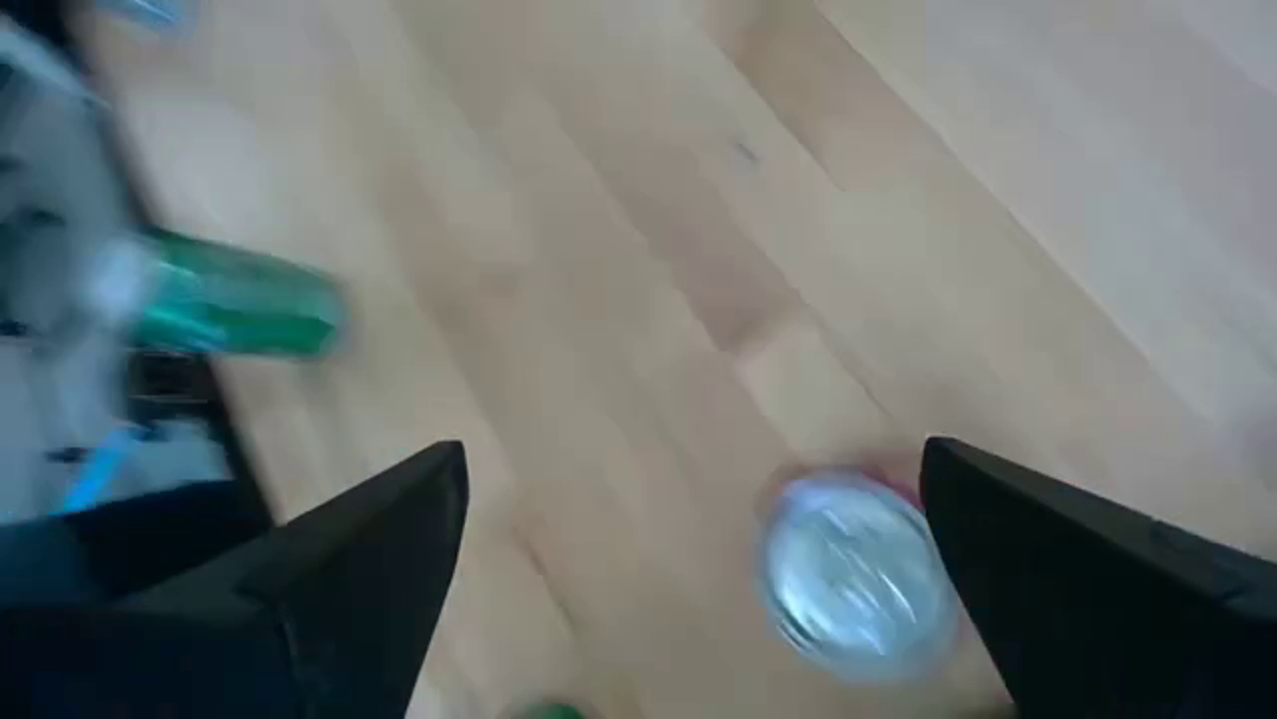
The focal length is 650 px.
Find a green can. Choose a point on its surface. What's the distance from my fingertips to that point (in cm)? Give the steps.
Where the fingertips would meet: at (700, 470), depth: about 10.9 cm
Green can: at (242, 302), depth: about 36.8 cm
Ahead = object depth - fingertip depth = 36.8 - 10.9 = 25.9 cm
Right of the fingertips: about -23.6 cm
Down from the fingertips: about -5.1 cm
Straight-line distance = sqrt(ahead^2 + right^2 + down^2) = sqrt(25.9^2 + (-23.6)^2 + (-5.1)^2) = 35.4 cm
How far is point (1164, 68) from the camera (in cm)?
26.6
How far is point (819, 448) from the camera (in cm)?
31.3
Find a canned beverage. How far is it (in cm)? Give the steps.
Position in the image: (858, 592)
Edges: (812, 476), (891, 681)
Apparent size = sqrt((891 - 812)^2 + (681 - 476)^2) = 220 px
Real size: about 9.7 cm
Distance from the camera = focal length * real size / apparent size = 650 * 9.7 / 220 = 28.7 cm
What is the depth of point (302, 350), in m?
0.420
